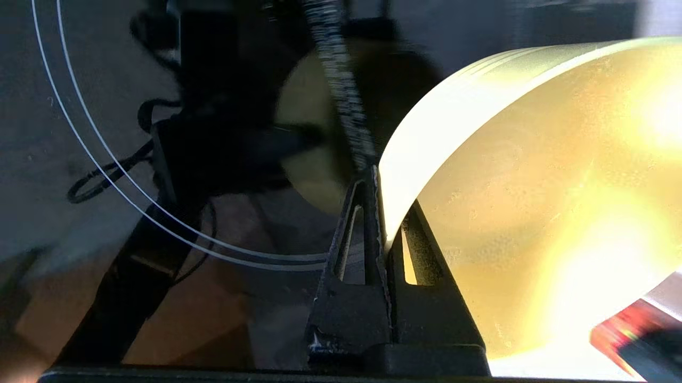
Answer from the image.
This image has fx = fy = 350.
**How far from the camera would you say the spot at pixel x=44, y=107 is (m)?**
~0.177 metres.

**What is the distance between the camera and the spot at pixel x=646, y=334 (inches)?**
~10.6 inches.

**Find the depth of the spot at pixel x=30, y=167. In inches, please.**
~7.1 inches.

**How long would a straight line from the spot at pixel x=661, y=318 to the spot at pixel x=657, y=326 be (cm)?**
~0.8 centimetres.

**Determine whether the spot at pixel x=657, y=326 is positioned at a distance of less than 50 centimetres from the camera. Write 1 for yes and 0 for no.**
1

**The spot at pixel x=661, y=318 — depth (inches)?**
~10.7 inches.

